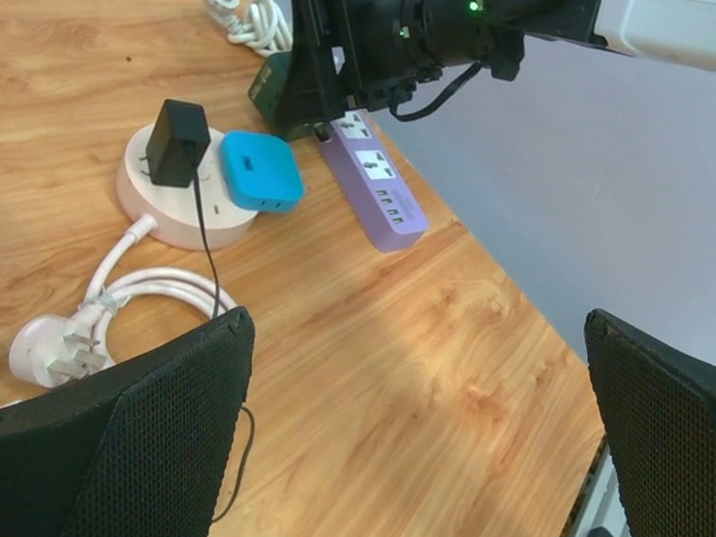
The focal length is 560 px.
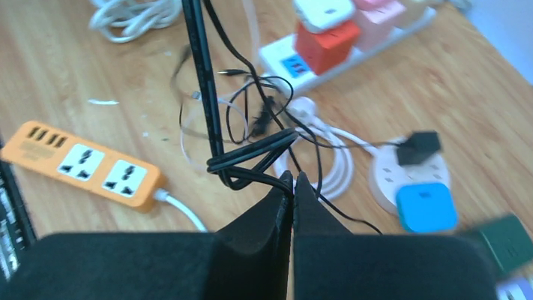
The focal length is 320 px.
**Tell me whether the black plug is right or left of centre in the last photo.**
Right.

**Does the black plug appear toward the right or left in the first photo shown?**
Left.

